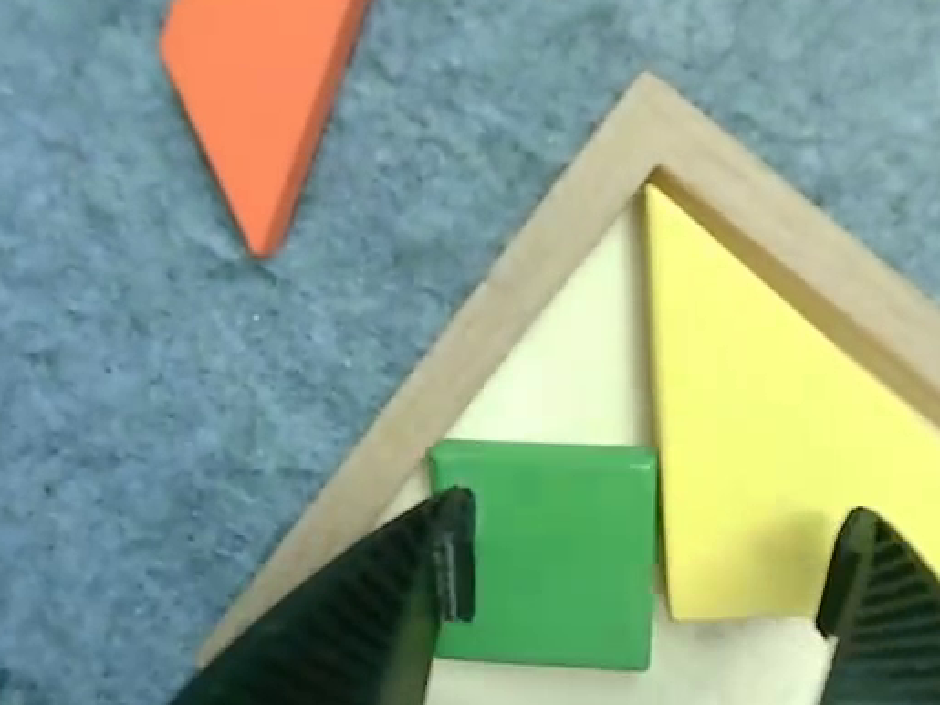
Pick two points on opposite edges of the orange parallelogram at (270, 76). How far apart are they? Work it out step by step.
Physical span ~ 2.6 cm
Opposite edges: (161, 39), (335, 99)
Span in pixels = sqrt((335 - 161)**2 + (99 - 39)**2) = 184 px
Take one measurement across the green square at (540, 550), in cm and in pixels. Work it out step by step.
Physical span ~ 3.6 cm
Opposite edges: (536, 663), (544, 444)
Span in pixels = sqrt((544 - 536)**2 + (663 - 444)**2) = 219 px
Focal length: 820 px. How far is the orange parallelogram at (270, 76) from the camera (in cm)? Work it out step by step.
Depth = focal length * physical span / span in pixels = 820 * 2.6 / 184 = 11.6 cm
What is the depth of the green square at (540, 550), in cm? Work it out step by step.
Depth = focal length * physical span / span in pixels = 820 * 3.6 / 219 = 13.5 cm
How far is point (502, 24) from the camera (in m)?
0.129
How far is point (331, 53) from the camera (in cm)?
12.2
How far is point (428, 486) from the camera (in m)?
0.138
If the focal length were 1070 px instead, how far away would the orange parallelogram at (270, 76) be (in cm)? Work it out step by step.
Depth = focal length * physical span / span in pixels = 1070 * 2.6 / 184 = 15.1 cm
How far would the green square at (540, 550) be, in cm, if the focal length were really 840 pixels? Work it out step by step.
Depth = focal length * physical span / span in pixels = 840 * 3.6 / 219 = 13.8 cm
